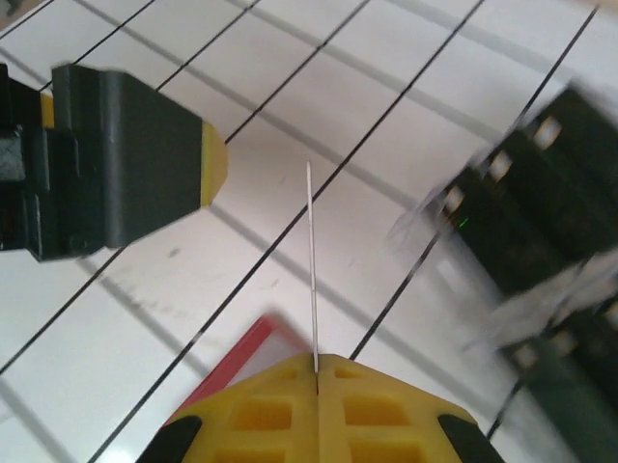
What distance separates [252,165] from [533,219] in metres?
0.220

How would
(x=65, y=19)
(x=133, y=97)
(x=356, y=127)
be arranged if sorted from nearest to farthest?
(x=133, y=97)
(x=356, y=127)
(x=65, y=19)

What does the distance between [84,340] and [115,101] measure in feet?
0.756

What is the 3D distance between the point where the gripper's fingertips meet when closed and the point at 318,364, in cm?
1.2

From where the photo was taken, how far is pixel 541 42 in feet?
1.220

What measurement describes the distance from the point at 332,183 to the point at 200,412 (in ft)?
0.895

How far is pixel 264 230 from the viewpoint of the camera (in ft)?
1.022

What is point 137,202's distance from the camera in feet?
0.432

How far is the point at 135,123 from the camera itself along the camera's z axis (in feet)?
0.415

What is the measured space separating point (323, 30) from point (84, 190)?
345 mm

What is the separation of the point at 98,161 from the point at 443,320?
0.243 metres

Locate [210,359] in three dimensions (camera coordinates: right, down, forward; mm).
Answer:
(-71, 90, 275)

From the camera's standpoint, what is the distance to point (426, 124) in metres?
0.343

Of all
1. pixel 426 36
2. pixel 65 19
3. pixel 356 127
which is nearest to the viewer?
pixel 356 127

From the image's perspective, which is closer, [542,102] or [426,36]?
[542,102]

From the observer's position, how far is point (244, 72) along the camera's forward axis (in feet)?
1.235

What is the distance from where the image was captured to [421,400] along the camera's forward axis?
0.067m

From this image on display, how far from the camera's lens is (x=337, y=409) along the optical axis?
0.215 ft

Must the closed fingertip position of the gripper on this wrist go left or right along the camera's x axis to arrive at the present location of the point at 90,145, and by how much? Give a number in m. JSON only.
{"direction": "left", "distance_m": 0.073}

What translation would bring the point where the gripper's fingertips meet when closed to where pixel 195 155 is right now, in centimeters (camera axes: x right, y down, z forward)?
(-4.6, -6.5, 5.3)

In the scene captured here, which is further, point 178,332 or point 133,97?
point 178,332

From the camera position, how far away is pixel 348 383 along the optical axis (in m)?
0.074

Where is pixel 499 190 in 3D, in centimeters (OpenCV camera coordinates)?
(11.8, -2.8, 23.4)

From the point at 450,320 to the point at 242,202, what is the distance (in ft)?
0.618

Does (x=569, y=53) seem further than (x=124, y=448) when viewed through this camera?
Yes

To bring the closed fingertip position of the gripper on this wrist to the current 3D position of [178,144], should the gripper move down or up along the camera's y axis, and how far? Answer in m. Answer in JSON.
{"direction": "up", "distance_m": 0.068}

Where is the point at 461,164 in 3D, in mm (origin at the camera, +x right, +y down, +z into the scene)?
(131, -61, 326)
